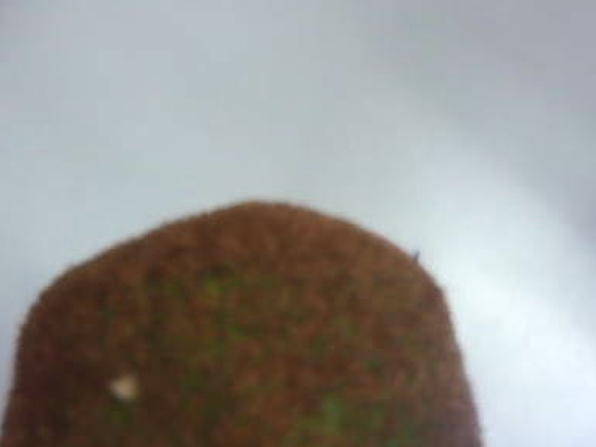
Please compute the straight-line distance between the kiwi at (246,407) and point (481,383). Measure in inches. Digits only.
7.2
Please compute the straight-line distance between point (476,52) and point (543,371). Measure in inches. Digits only.
4.6
Please compute the straight-line distance between point (72,126) and point (462,63). Measure in inches. Digits only.
5.5
Please compute the straight-line distance between point (105,16) and point (319,394). Measure in inches. Digits only.
8.5
From the camera's point of view, which is nearer: the kiwi at (246,407) or point (72,126)?
kiwi at (246,407)
